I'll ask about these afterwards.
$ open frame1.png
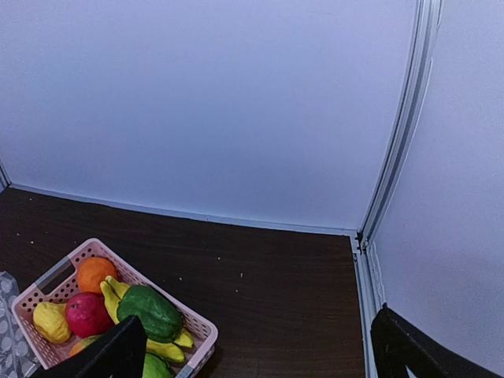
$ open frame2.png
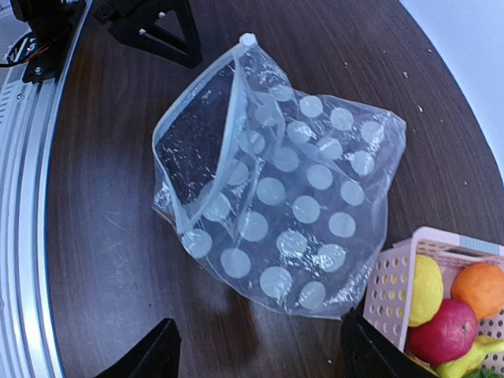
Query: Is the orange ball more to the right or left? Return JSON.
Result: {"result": "right"}
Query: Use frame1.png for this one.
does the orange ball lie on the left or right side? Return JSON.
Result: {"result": "left"}
